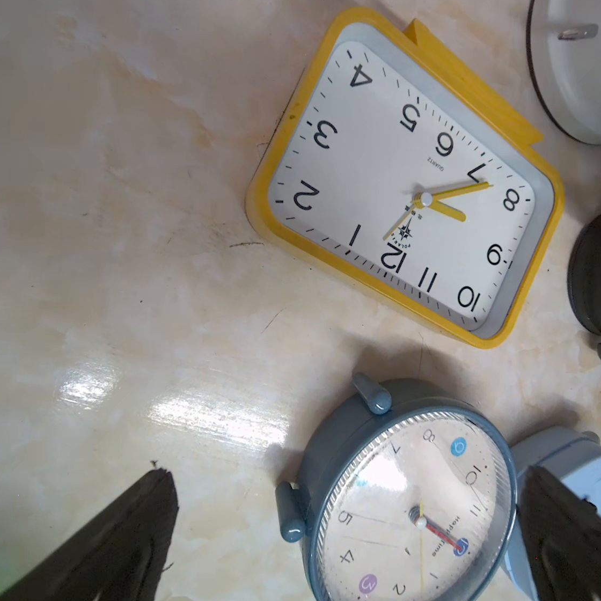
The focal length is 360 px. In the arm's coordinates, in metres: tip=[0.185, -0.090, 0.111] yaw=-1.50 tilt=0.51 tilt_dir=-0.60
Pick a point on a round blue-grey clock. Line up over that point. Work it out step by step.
Round blue-grey clock: pixel (399, 506)
Where the gripper would land: (278, 374)
Gap right in the image ~ 0.057 m
Gap up in the image ~ -0.063 m
Image right, in the arm's axes = (cos(yaw), sin(yaw)) = (cos(-1.50), sin(-1.50)) = (0.071, -0.997)
Image up, in the arm's axes = (-sin(yaw), cos(yaw)) = (0.997, 0.071)
Move = gap right * image right + gap up * image up = 0.057 * (0.071, -0.997) + (-0.063) * (0.997, 0.071) = (-0.059, -0.061) m
Goal = tip + move = (0.185, -0.090) + (-0.059, -0.061) = (0.126, -0.151) m
Distance to move = sqrt((-0.059)**2 + (-0.061)**2) = 0.085 m
Lined up before the move (within 0.02 m)? 0.085 >= 0.02, so no
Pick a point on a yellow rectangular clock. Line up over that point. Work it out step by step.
Yellow rectangular clock: pixel (403, 186)
Where the gripper would land: (278, 374)
Gap right in the image ~ 0.066 m
Gap up in the image ~ 0.094 m
Image right, in the arm's axes = (cos(yaw), sin(yaw)) = (cos(-1.50), sin(-1.50)) = (0.071, -0.997)
Image up, in the arm's axes = (-sin(yaw), cos(yaw)) = (0.997, 0.071)
Move = gap right * image right + gap up * image up = 0.066 * (0.071, -0.997) + 0.094 * (0.997, 0.071) = (0.098, -0.059) m
Goal = tip + move = (0.185, -0.090) + (0.098, -0.059) = (0.283, -0.149) m
Distance to move = sqrt(0.098**2 + (-0.059)**2) = 0.114 m
Lined up before the move (within 0.02 m)? 0.114 >= 0.02, so no
